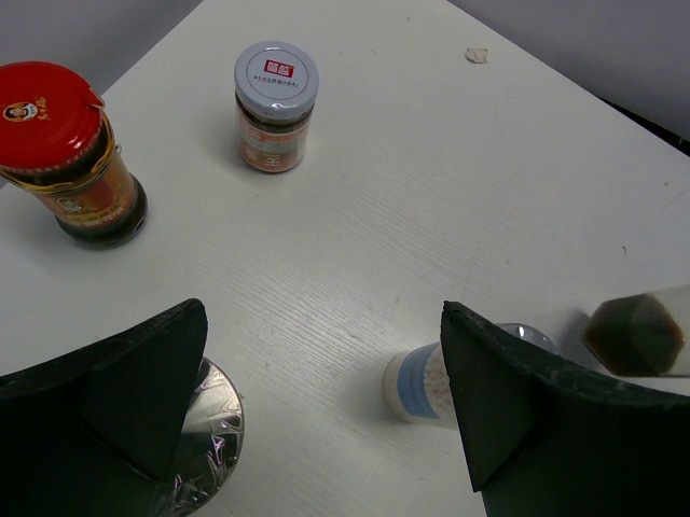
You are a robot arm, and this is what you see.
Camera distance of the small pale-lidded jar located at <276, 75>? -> about 30.3 cm
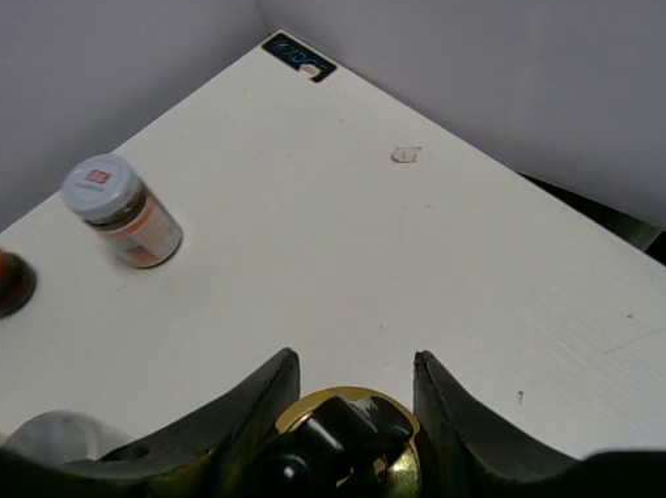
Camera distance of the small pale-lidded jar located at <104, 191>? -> about 41.7 cm
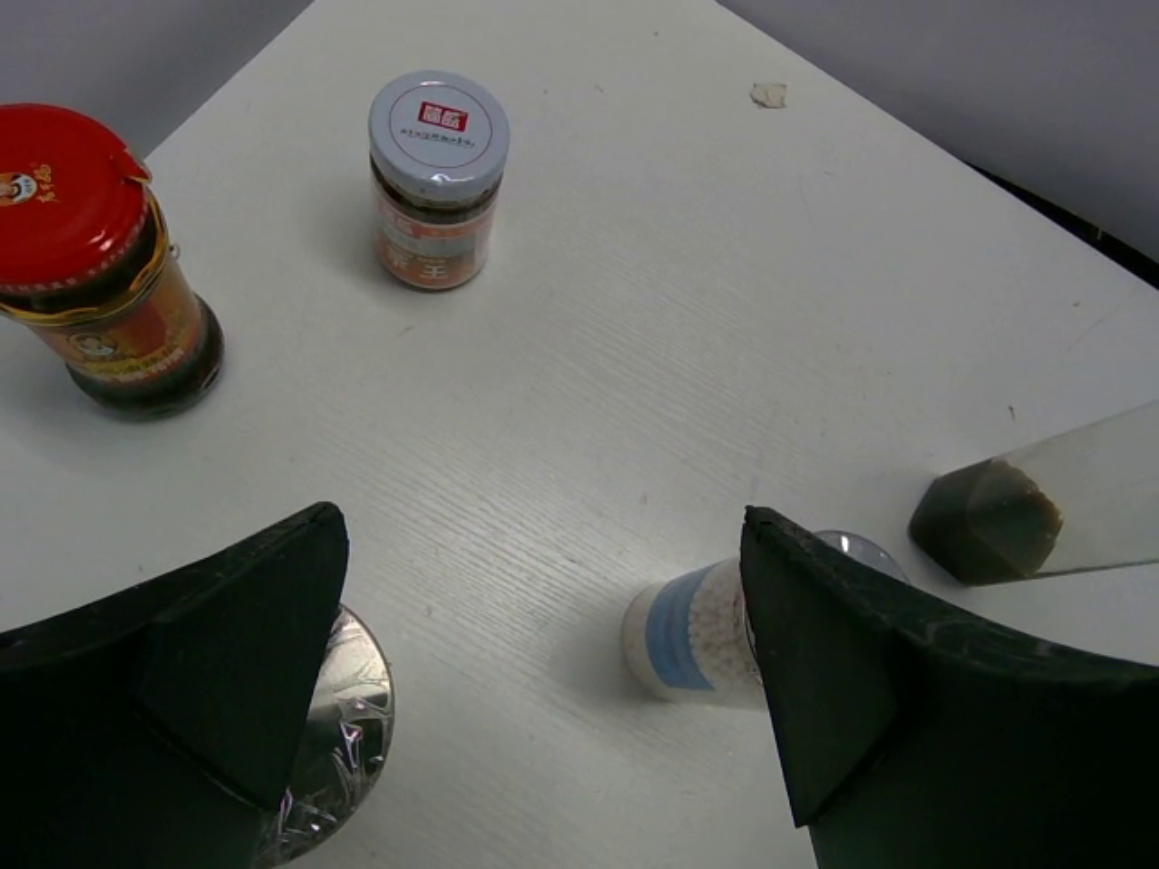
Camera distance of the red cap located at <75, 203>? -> about 22.1 cm
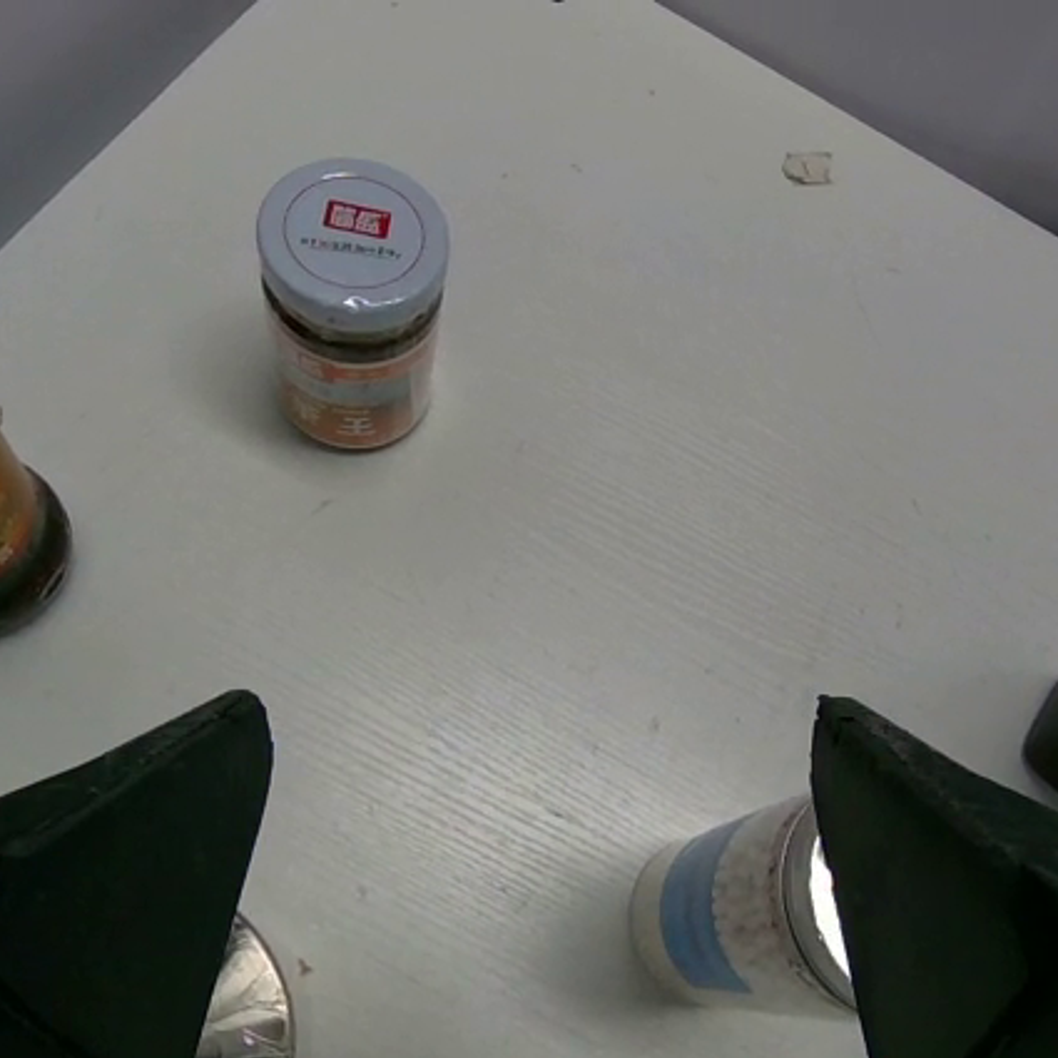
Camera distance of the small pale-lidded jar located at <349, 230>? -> about 31.2 cm
